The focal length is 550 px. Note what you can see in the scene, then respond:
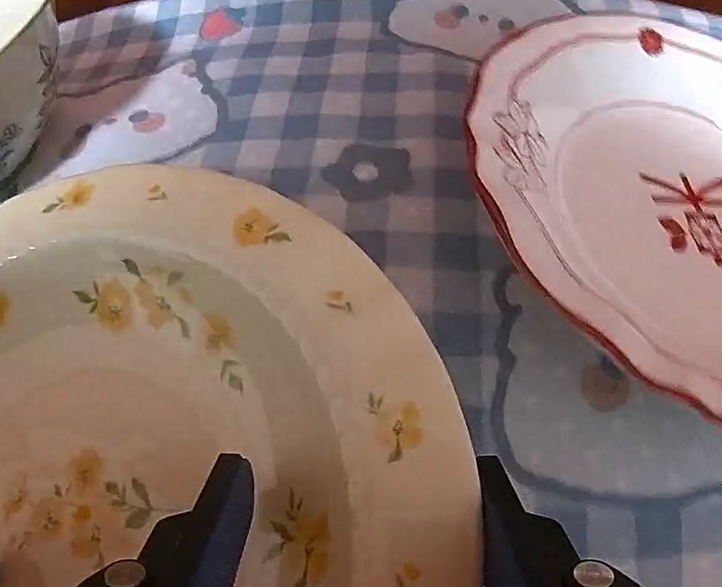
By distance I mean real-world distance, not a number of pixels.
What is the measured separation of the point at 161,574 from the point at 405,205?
13.9cm

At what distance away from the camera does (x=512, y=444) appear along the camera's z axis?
0.453ft

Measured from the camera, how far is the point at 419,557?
9.2cm

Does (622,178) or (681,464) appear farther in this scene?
(622,178)

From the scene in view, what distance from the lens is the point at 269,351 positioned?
12.7cm

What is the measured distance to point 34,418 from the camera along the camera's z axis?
0.455 feet

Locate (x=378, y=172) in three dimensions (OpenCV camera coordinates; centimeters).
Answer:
(0.6, -4.2, 19.0)

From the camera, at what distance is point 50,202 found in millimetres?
149

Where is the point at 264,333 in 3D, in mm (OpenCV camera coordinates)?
(-23, 9, 127)

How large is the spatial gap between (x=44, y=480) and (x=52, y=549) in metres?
0.020

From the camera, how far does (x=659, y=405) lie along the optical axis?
140mm

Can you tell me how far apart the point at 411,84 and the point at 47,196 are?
5.73 inches

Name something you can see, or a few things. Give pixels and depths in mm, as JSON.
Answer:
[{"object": "red-trimmed plate", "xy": [698, 229], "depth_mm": 162}]

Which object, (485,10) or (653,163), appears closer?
(653,163)

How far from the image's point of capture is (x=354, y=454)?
105 mm

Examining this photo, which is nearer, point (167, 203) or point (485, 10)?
point (167, 203)

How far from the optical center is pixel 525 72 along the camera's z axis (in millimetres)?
171
